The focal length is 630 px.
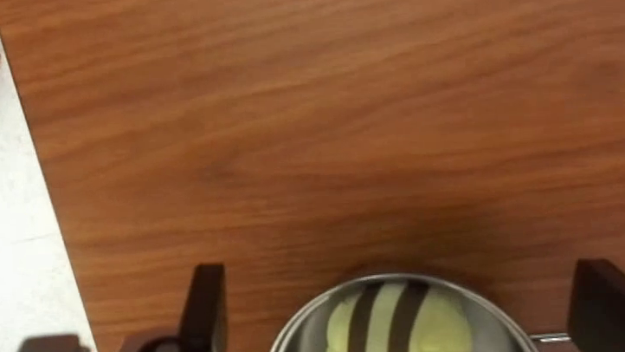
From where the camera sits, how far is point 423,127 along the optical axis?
22.8 centimetres

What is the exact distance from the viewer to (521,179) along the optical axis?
226 mm

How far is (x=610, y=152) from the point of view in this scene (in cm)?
22.0

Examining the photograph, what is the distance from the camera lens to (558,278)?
232 mm

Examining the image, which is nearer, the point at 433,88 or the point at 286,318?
the point at 433,88

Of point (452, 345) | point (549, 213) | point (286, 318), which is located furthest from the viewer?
point (286, 318)

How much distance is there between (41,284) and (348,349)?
1.05 meters

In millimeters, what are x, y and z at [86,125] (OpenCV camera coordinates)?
(-89, -20, 250)

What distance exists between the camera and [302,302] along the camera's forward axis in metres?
0.25

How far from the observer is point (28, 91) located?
25.1 centimetres

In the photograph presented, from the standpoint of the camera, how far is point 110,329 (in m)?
0.27

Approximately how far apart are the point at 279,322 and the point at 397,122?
93 millimetres

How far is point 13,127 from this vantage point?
1074 mm

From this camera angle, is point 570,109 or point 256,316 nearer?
point 570,109

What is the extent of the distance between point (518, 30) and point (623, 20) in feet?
0.10

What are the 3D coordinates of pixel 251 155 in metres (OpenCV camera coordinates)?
(-0.023, -0.008, 0.241)

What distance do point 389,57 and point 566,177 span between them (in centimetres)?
7.4

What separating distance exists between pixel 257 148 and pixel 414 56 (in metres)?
0.07

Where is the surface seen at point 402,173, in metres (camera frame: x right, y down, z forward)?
(0.033, -0.001, 0.233)

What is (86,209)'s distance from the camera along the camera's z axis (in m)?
0.26

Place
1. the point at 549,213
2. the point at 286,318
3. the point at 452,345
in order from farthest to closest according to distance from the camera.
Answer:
the point at 286,318 > the point at 549,213 > the point at 452,345

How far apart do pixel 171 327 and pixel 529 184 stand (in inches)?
6.05
